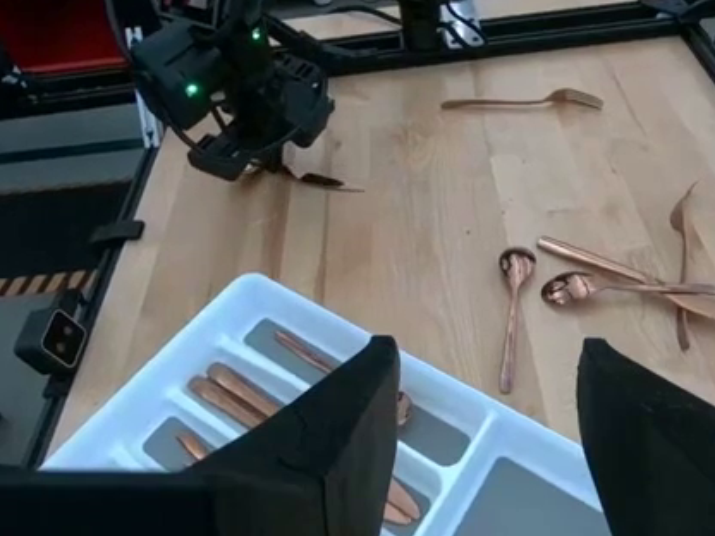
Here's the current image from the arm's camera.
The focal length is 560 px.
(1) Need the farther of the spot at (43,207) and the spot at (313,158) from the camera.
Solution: Out of the spot at (43,207) and the spot at (313,158), the one further from the camera is the spot at (43,207).
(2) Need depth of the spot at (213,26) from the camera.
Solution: The camera sees the spot at (213,26) at a depth of 19.5 in.
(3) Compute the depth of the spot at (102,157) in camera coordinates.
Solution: In camera coordinates, the spot at (102,157) has a depth of 88.1 in.
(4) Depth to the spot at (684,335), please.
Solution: In this image, the depth of the spot at (684,335) is roughly 17.6 in.
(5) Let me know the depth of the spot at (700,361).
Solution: From the look of it, the spot at (700,361) is 17.0 in from the camera.
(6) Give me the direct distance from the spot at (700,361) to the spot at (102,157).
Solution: The straight-line distance between the spot at (700,361) and the spot at (102,157) is 88.5 in.
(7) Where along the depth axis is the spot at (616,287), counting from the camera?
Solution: The distance from the camera to the spot at (616,287) is 19.3 in.
